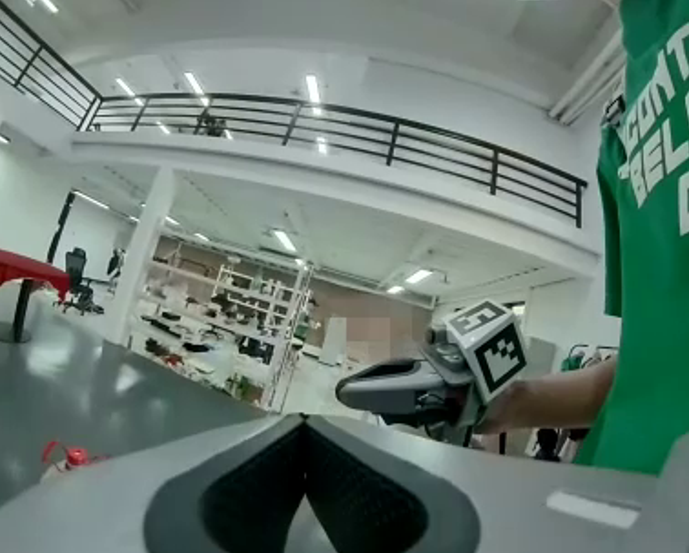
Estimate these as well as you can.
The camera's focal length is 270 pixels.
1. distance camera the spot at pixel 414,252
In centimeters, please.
Around 446.0 centimeters.
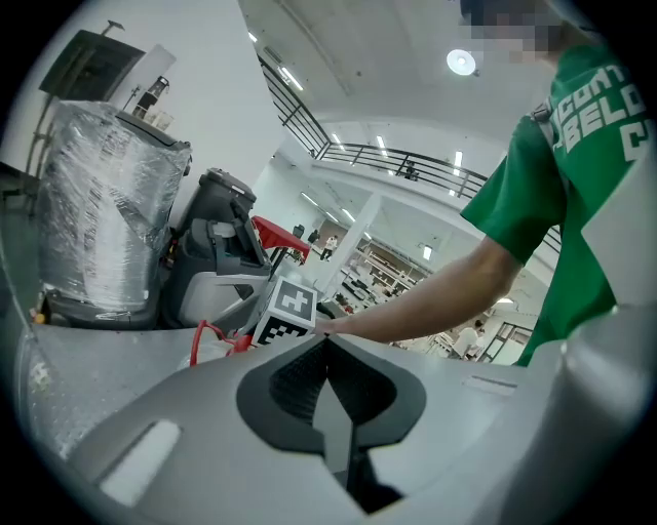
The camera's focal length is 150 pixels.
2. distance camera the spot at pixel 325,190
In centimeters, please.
Around 539.1 centimeters.
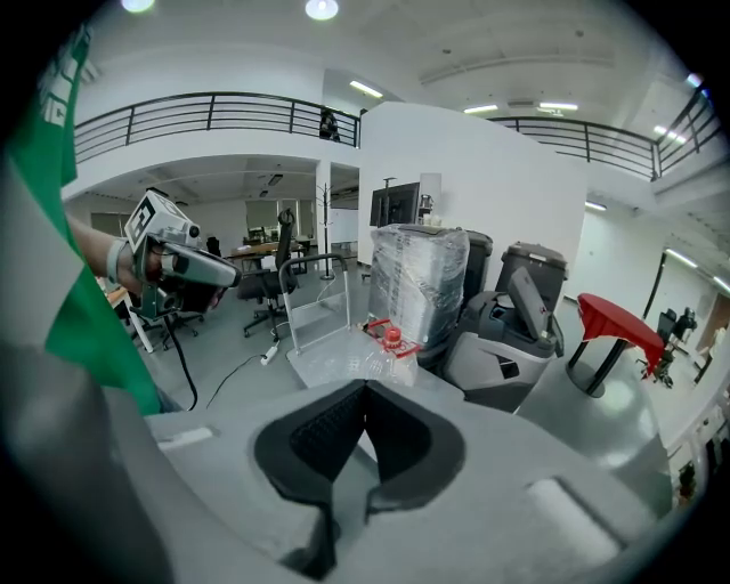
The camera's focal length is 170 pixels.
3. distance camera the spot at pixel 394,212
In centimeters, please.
Around 258.0 centimeters.
